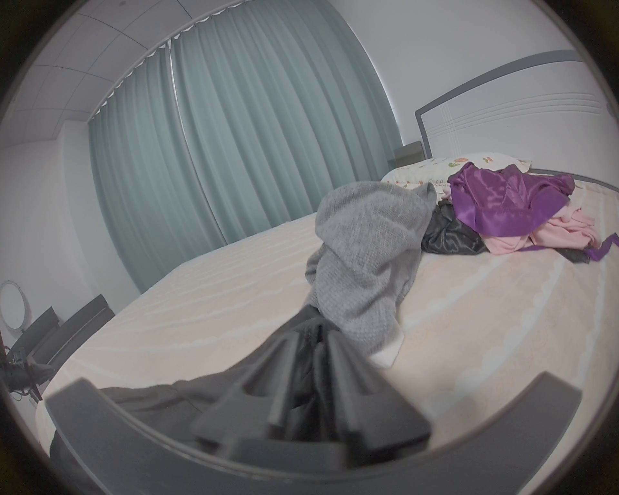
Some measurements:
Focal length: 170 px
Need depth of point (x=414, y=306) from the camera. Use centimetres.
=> It's 14.8 centimetres away.
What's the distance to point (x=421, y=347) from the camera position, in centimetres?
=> About 10.6 centimetres from the camera.
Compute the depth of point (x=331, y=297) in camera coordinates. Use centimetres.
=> About 12.6 centimetres.
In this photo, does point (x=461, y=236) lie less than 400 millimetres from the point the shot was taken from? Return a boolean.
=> true
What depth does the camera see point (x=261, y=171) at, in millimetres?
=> Roughly 1184 millimetres from the viewpoint.
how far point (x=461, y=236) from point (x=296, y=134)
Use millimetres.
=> About 1279 millimetres, straight-line.
